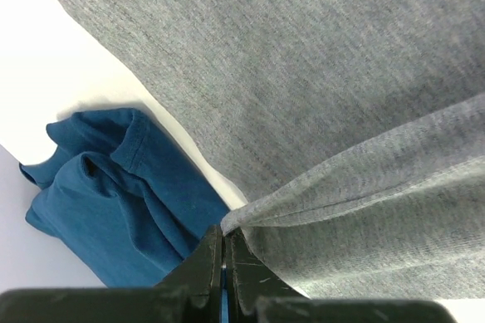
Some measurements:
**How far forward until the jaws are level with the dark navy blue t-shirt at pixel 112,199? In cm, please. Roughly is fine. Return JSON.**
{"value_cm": 3}

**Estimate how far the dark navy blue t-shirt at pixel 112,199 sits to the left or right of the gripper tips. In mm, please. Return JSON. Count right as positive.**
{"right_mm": -63}

